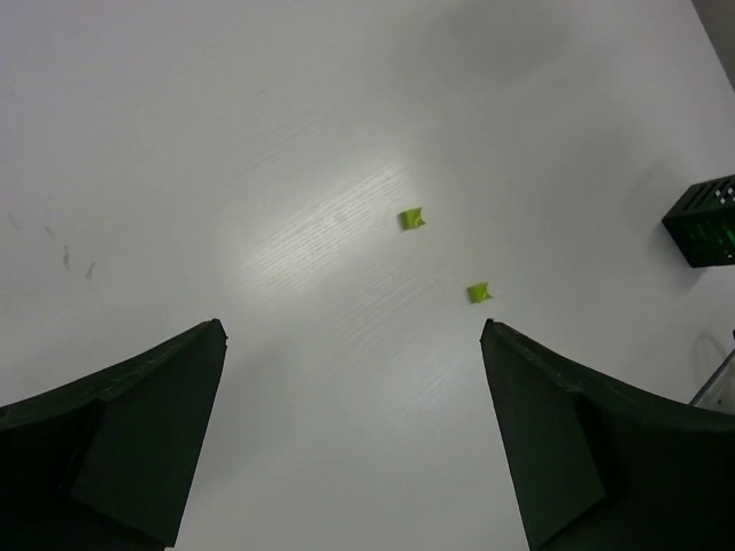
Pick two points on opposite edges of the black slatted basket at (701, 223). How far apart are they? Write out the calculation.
Actual span ≈ 9.7 cm
Opposite edges: (698, 184), (698, 266)
Span in the image = 266 - 184 = 82 px
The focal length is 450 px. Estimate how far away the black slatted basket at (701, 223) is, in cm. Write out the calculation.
Depth = focal length · actual span / span in the image = 450 · 9.7 / 82 = 53.2 cm
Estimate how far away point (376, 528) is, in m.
0.379
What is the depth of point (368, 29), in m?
0.405
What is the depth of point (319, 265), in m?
0.376
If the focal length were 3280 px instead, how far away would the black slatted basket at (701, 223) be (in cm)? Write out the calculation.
Depth = focal length · actual span / span in the image = 3280 · 9.7 / 82 = 388.0 cm
